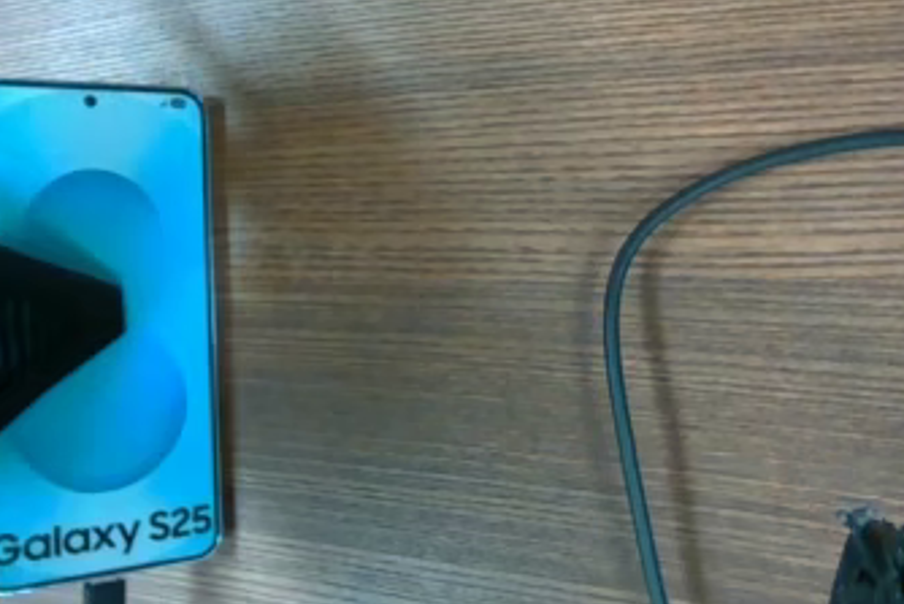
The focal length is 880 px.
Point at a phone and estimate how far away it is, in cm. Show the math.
Pixel: (85, 153)
Edges: (83, 84), (100, 574)
Size in the image = sqrt((100 - 83)^2 + (574 - 84)^2) = 490 px
Actual size ≈ 13.8 cm
Depth = focal length * actual size / size in the image = 880 * 13.8 / 490 = 24.8 cm
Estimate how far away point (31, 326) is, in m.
0.22
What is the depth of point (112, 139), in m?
0.25
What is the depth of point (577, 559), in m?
0.23
